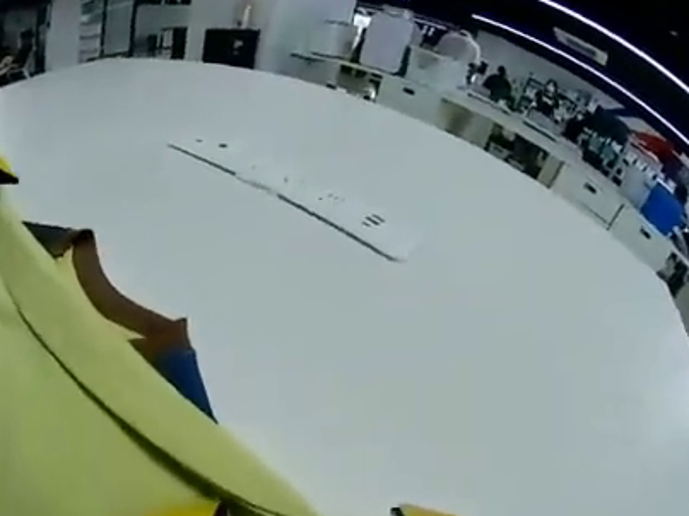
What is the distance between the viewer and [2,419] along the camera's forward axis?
90mm

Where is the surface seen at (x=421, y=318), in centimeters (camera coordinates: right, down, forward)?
(4.8, 3.6, 21.9)

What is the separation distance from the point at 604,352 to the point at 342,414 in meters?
0.260

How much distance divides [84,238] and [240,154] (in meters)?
0.197

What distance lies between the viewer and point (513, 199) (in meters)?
0.499

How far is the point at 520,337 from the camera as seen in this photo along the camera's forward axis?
23.3 centimetres

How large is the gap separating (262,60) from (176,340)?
265.6cm

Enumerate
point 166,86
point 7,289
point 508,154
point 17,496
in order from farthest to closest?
point 508,154 > point 166,86 > point 7,289 > point 17,496

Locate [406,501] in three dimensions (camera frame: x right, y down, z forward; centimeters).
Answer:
(2.9, 9.8, 12.3)

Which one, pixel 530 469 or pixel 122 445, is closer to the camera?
pixel 122 445

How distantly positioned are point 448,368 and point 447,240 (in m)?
0.151

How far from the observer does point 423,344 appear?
0.661 feet

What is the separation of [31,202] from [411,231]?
338 millimetres

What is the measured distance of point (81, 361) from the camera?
128 mm

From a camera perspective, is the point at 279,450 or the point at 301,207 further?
the point at 301,207

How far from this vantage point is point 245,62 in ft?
7.412

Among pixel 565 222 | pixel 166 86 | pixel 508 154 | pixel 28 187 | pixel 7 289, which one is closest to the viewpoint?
pixel 7 289

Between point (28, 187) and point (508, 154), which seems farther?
point (508, 154)

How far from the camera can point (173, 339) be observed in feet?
0.509

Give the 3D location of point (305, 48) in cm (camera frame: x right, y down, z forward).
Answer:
(-22.5, -153.9, 229.2)

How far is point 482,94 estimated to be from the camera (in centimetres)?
459.7

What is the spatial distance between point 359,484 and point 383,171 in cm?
34.8

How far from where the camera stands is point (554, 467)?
0.151 metres
